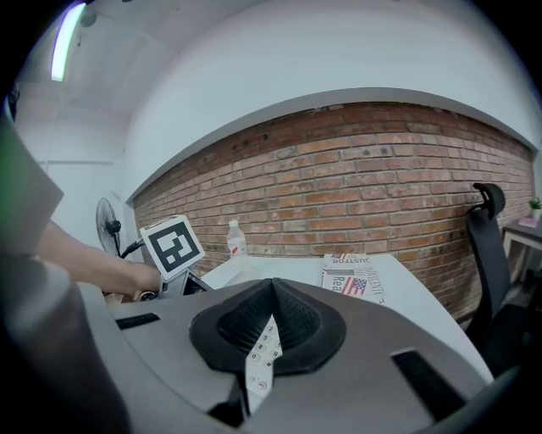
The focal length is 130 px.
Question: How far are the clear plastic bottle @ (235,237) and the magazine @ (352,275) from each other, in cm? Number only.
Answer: 41.6

